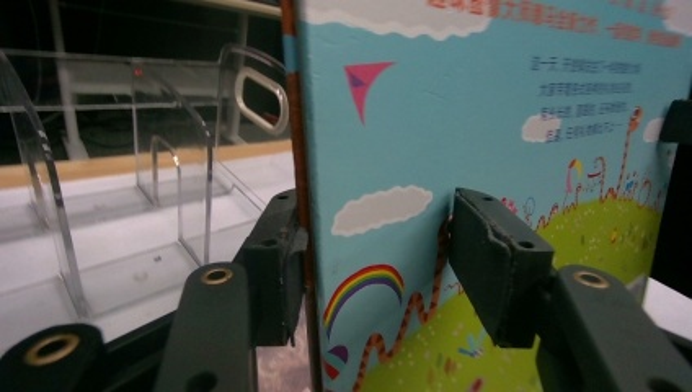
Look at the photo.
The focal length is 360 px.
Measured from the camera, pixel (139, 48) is 162.0 centimeters away.
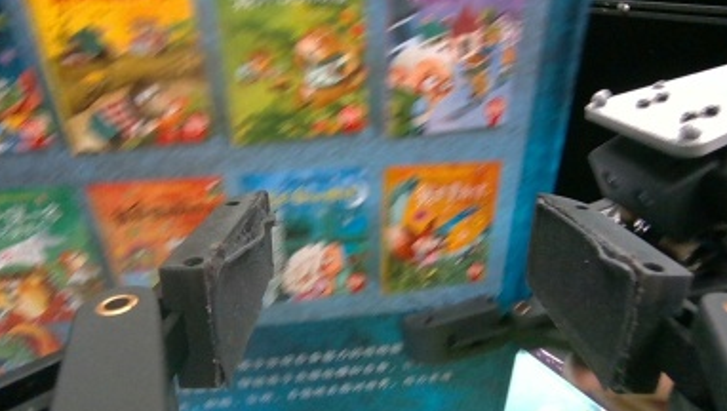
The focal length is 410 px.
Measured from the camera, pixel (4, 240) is 13.0 centimeters away.
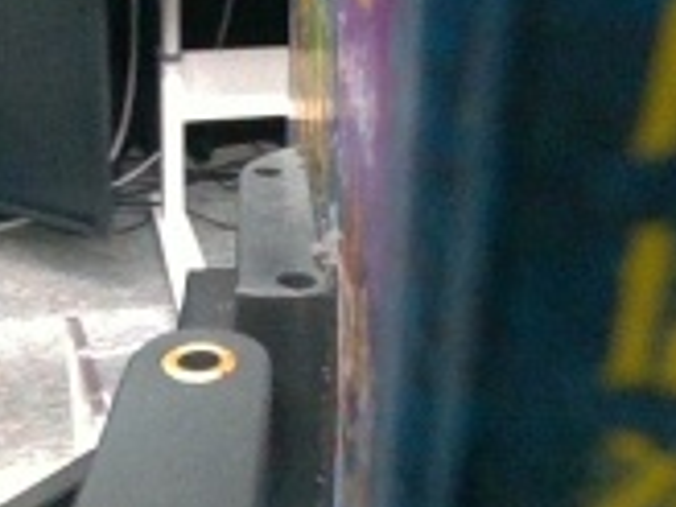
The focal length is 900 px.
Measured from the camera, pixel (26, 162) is 163.9 centimeters away.
